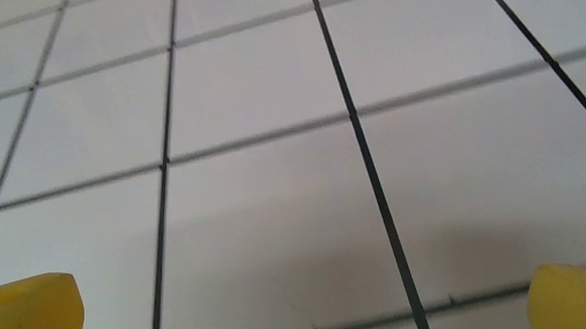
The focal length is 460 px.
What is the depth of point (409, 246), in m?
0.179
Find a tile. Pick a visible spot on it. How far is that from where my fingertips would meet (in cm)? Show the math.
Where the fingertips would meet: pixel (301, 294), depth ≈ 9.3 cm
Tile: pixel (266, 75), depth ≈ 26.4 cm
Forward = object depth - fingertip depth = 26.4 - 9.3 = 17.1 cm
Right of the fingertips ≈ -1.6 cm
Down from the fingertips ≈ -6.3 cm
Total distance = sqrt(forward^2 + right^2 + down^2) = sqrt(17.1^2 + (-1.6)^2 + (-6.3)^2) = 18.3 cm
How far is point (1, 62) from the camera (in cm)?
34.0
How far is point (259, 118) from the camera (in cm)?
24.3
